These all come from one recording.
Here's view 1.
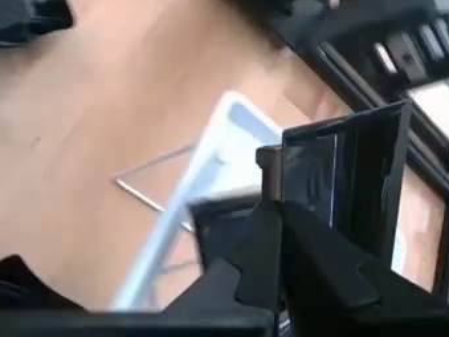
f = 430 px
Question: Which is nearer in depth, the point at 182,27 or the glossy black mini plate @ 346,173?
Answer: the glossy black mini plate @ 346,173

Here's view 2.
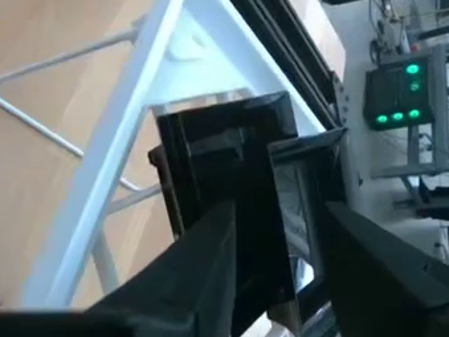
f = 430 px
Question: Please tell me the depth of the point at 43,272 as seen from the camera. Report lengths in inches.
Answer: 4.0 in

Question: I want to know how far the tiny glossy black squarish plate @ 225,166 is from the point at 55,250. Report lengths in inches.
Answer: 1.8 in

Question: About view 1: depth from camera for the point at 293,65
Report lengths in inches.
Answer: 18.0 in

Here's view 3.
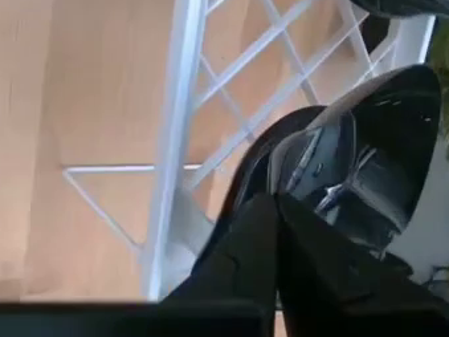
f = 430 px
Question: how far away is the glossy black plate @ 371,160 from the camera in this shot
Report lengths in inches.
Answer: 5.7 in

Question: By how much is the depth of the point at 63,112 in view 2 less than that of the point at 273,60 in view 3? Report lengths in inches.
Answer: 3.4 in

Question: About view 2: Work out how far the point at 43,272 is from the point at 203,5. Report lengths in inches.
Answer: 3.9 in

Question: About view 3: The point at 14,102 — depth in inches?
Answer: 10.1 in

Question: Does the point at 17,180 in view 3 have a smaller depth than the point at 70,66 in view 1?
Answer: yes

